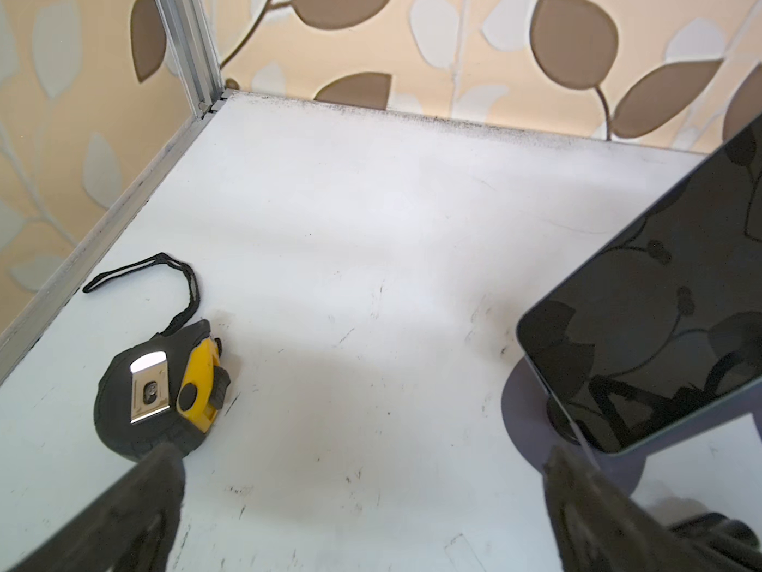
Prompt: Relative to where the hand is now, is the phone at [726, 280] left or right? Tell me briefly.
Response: Right for the phone at [726, 280].

Prompt: How far forward of the tool tip is the phone at [726, 280], along the tool axis? In inches, please. Answer in a sentence.
Response: It's 2.4 inches.

Prompt: Per the end effector's camera, does it need to go up or down to point at the phone at [726, 280]? Answer in a sentence.
Response: It's up.

